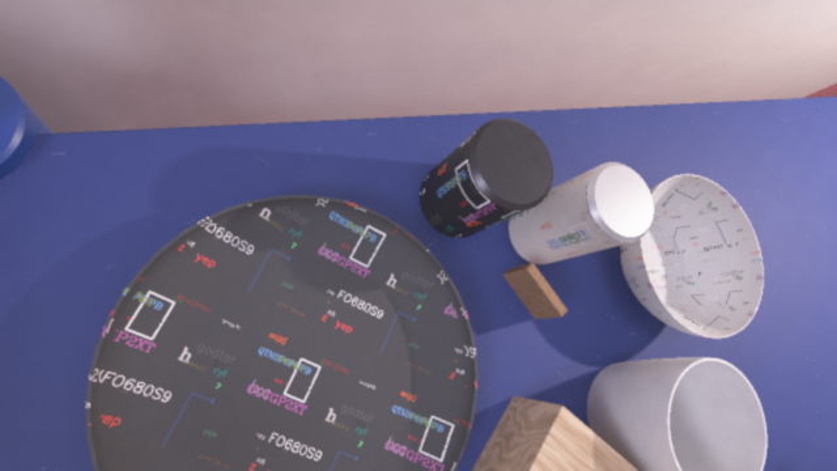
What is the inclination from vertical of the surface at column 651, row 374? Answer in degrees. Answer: 3°
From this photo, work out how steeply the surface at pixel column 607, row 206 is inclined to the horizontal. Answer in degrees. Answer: 0°
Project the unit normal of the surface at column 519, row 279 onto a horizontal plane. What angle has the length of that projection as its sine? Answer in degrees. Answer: 90°
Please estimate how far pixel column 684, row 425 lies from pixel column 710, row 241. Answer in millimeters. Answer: 206 mm
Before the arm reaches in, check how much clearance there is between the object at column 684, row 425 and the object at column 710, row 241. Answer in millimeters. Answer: 29 mm
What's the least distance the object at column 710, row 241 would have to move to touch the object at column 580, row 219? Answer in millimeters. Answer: 41 mm
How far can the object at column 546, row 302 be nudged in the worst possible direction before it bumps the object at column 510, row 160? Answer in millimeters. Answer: 48 mm
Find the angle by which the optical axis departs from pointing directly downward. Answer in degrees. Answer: 24°
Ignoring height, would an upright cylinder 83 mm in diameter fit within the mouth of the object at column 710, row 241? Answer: yes
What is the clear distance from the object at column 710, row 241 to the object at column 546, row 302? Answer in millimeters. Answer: 83 mm
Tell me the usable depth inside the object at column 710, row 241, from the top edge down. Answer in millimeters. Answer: 62 mm
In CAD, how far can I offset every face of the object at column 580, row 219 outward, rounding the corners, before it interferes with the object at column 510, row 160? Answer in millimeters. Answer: 24 mm
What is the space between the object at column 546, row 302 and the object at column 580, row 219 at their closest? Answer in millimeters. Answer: 18 mm
